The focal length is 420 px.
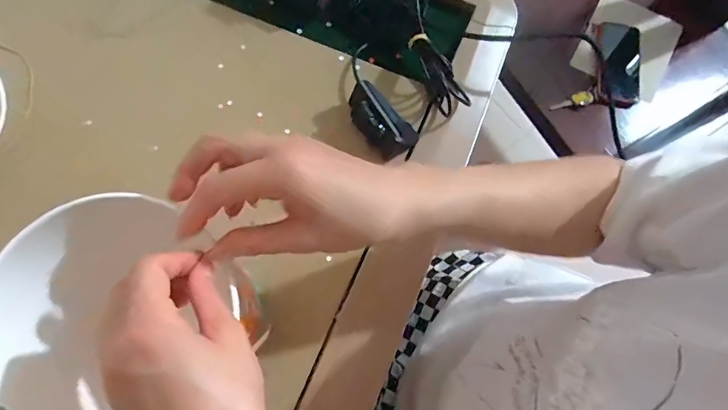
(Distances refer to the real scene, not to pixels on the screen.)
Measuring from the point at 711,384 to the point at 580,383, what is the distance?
0.249 feet

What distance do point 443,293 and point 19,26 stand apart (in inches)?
22.37

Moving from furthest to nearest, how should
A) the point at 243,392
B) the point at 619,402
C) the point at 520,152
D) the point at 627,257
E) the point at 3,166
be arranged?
the point at 520,152, the point at 3,166, the point at 627,257, the point at 619,402, the point at 243,392

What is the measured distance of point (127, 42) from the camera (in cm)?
44.6

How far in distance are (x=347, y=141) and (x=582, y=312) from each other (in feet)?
0.816

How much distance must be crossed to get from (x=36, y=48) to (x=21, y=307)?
30.3 cm

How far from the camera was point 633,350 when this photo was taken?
242mm

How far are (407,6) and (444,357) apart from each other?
1.215 ft

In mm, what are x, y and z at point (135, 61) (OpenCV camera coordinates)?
(-242, -152, 449)

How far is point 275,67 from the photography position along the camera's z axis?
0.442 metres

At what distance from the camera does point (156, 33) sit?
17.40 inches

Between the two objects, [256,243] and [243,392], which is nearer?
[243,392]

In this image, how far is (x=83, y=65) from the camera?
0.449 m

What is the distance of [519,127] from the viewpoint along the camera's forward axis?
1135mm

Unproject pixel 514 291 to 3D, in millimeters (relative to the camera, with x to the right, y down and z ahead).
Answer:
(168, 97, 476)

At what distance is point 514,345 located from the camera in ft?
1.173

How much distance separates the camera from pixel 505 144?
1176 millimetres

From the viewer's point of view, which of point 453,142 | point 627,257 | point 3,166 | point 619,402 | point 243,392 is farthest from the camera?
point 453,142

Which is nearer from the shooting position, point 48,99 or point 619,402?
point 619,402

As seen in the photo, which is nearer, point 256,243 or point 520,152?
point 256,243

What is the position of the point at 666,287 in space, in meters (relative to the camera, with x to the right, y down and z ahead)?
(0.176, 0.048, 0.247)

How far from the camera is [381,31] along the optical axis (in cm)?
45.0

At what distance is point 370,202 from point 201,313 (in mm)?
108
